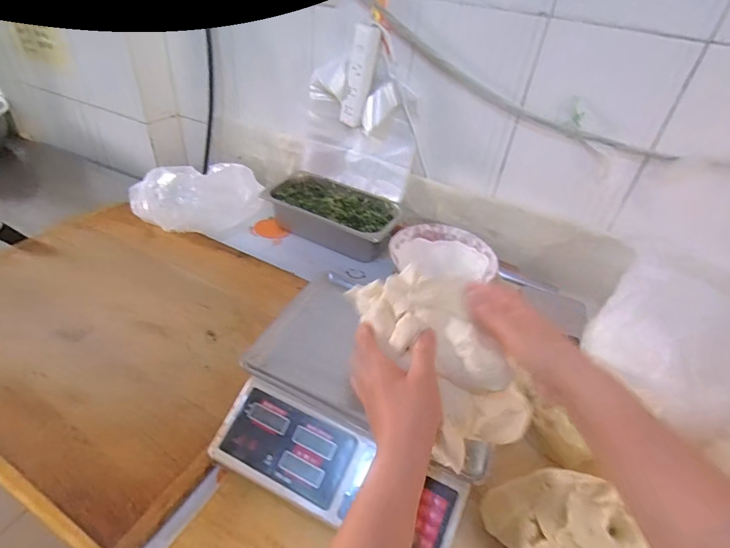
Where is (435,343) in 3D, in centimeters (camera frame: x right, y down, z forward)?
(6.9, 6.9, 41.0)

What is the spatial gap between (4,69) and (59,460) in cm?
124.0

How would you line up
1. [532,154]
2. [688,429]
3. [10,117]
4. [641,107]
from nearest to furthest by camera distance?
[688,429] → [641,107] → [532,154] → [10,117]

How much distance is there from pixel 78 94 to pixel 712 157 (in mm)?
1576

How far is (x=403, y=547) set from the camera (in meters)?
0.31

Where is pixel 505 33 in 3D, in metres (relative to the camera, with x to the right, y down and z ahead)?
(0.255, -0.435, 0.751)

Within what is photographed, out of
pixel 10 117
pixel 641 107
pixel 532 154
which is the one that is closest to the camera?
pixel 641 107

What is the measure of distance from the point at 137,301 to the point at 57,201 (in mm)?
625

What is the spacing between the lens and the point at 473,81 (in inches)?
32.34

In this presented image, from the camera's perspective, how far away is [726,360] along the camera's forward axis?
60.7 centimetres

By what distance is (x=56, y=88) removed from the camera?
4.013 ft

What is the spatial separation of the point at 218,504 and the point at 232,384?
0.16m

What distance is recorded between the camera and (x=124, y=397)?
595 millimetres

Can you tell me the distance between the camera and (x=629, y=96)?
718mm

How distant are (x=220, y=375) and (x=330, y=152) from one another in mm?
608

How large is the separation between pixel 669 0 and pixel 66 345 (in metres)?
1.07

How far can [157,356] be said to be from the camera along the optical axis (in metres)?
0.66

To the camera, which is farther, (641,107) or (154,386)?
(641,107)

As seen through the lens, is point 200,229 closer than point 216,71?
Yes

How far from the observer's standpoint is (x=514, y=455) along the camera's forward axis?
624 millimetres

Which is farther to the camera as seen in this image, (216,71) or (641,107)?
(216,71)

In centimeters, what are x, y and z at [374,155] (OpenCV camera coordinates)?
(2.2, -27.7, 97.2)

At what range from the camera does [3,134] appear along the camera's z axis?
124.6 cm
